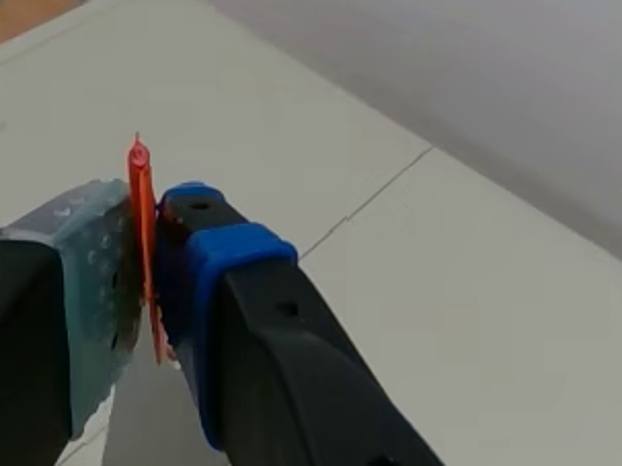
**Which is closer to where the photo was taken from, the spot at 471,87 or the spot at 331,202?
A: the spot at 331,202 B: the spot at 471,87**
A: the spot at 331,202

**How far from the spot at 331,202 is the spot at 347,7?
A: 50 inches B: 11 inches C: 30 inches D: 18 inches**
B: 11 inches

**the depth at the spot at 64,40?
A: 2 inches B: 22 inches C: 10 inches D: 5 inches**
B: 22 inches

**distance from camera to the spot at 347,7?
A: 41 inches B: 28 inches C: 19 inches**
B: 28 inches

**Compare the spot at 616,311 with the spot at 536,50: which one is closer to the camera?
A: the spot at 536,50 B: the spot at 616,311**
B: the spot at 616,311

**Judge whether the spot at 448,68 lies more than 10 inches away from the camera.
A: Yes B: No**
A: Yes

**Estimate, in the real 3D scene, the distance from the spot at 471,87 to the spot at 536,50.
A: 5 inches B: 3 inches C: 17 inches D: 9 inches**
B: 3 inches

